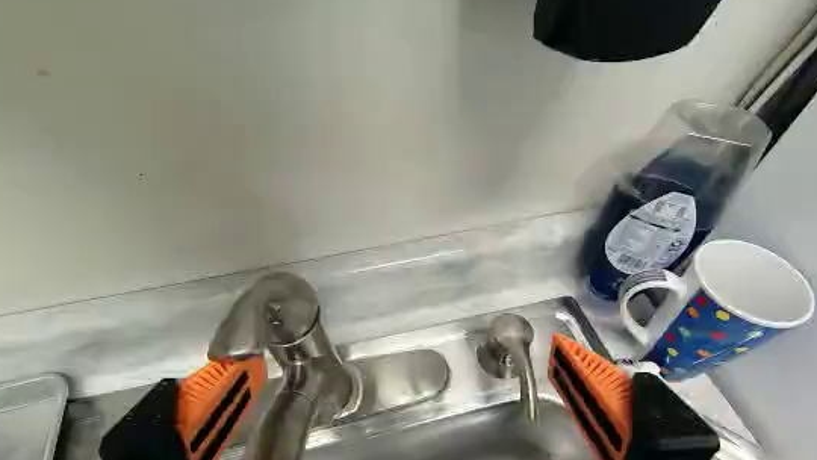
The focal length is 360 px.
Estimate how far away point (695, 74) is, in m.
0.299
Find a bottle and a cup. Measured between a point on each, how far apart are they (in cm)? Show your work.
Bottle: pixel (664, 206), depth ≈ 30.6 cm
Cup: pixel (739, 294), depth ≈ 28.9 cm
Gap across the image ≈ 8.9 cm
Depth gap = 30.6 − 28.9 = 1.7 cm
Straight-line distance = √(gap across the image² + depth gap²) = √(8.9² + 1.7²) = 9.1 cm
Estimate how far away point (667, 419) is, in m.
0.112
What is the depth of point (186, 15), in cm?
19.4
